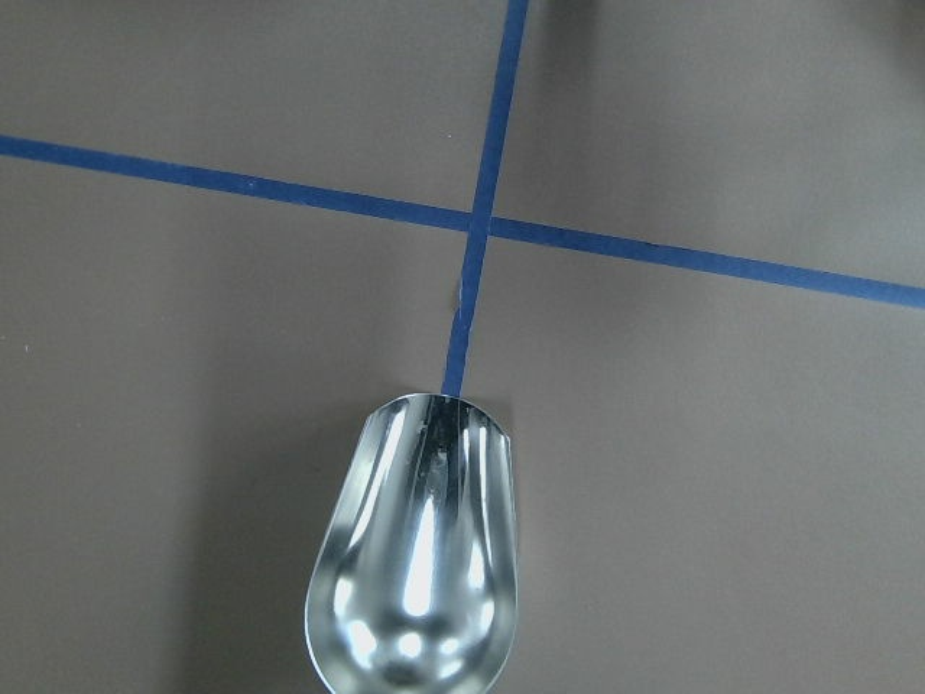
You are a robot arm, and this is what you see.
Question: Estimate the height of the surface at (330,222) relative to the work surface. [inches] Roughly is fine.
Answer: 0 inches

